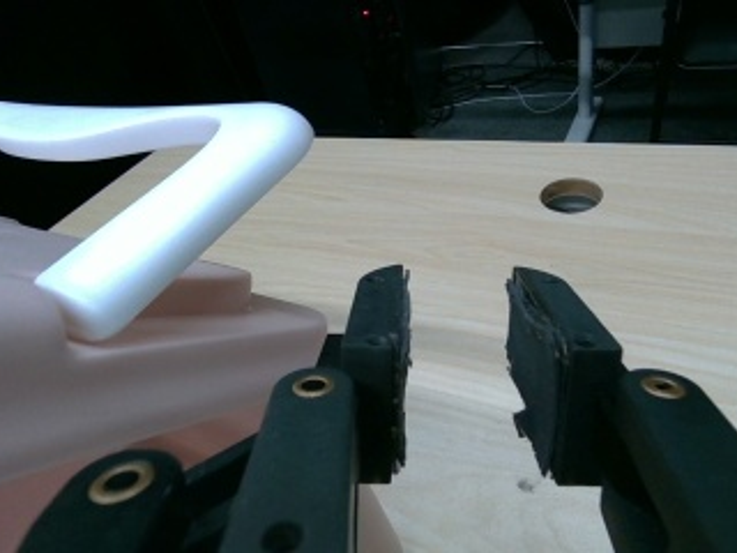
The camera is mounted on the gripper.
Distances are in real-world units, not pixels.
From the spot at pixel (664, 47) to the spot at pixel (316, 95) it is 102.3 cm.
Between the spot at pixel (470, 107) and the spot at pixel (434, 185), the distance is 155.3 cm.
The distance of the spot at pixel (535, 160) from the spot at pixel (429, 418) is about 27.7 cm.
In this photo, of the spot at pixel (429, 418) and the spot at pixel (597, 220), the one closer to the camera is the spot at pixel (429, 418).
